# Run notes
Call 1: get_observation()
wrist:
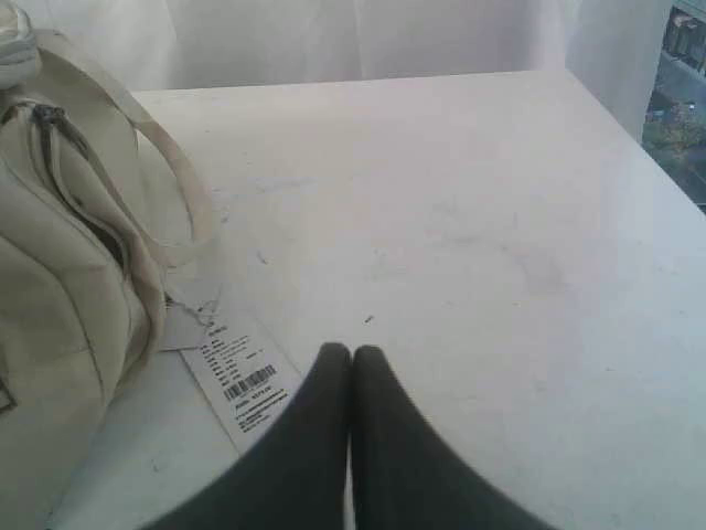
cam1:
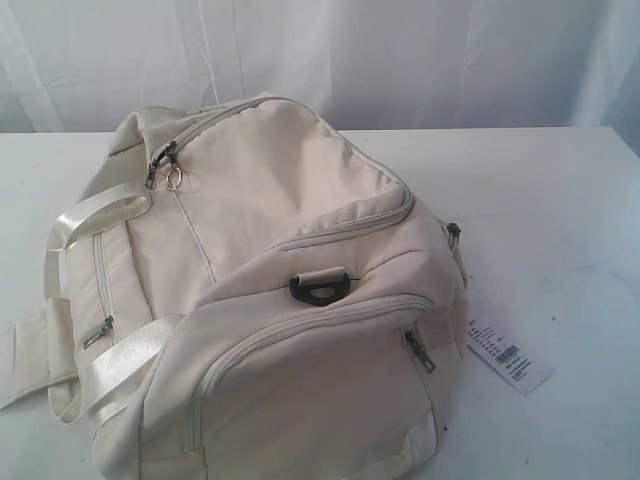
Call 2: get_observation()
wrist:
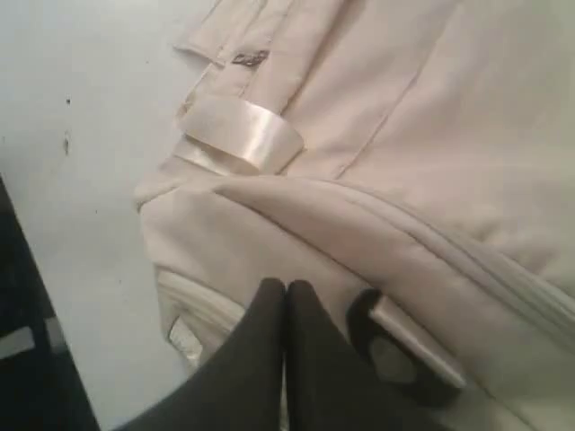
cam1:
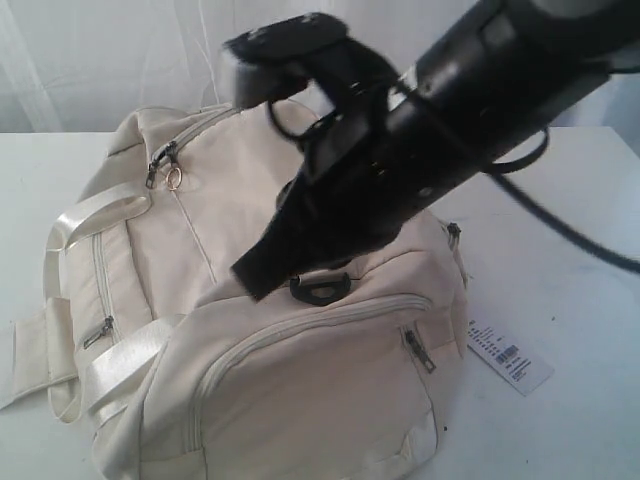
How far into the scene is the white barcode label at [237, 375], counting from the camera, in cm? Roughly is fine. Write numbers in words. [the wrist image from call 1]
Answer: Thirty-one centimetres
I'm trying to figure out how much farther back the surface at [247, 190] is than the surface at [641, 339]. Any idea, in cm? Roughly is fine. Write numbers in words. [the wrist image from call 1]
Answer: Eighteen centimetres
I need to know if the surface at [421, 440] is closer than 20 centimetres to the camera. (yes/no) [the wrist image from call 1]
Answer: Yes
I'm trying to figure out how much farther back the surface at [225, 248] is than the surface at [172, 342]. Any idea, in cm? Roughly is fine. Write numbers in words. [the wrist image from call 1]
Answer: Nine centimetres
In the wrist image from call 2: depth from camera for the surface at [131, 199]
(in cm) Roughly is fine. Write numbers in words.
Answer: Thirty-eight centimetres
